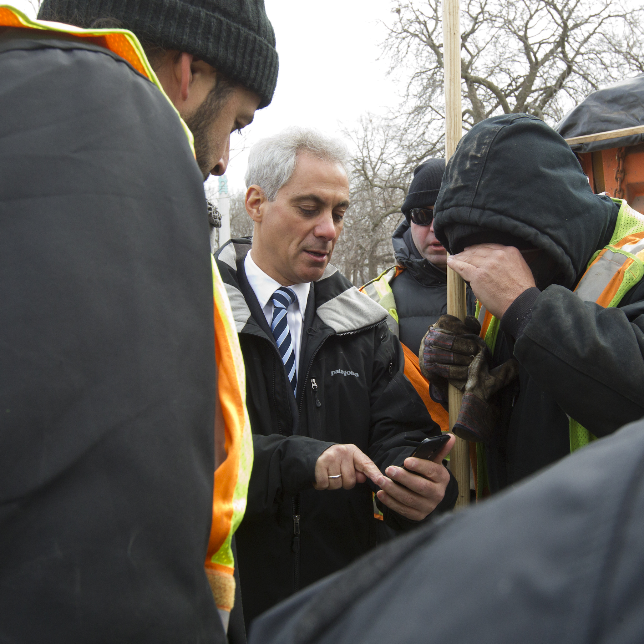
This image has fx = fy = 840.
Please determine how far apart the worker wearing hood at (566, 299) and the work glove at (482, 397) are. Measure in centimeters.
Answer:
24.9
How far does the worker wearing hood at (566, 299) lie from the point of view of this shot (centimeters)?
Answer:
113.7
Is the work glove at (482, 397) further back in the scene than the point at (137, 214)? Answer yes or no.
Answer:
yes
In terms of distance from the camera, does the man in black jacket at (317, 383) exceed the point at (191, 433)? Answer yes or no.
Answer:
yes
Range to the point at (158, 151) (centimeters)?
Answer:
71.8
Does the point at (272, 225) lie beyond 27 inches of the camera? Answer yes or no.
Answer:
yes
